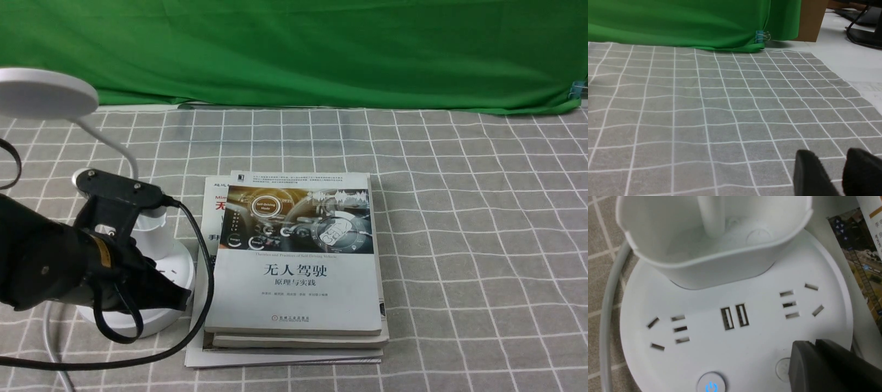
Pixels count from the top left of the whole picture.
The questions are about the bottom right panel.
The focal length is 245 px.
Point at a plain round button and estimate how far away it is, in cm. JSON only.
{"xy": [782, 368], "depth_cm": 12.8}
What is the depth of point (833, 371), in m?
0.094
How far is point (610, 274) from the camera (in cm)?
16.7
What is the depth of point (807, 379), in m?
0.090
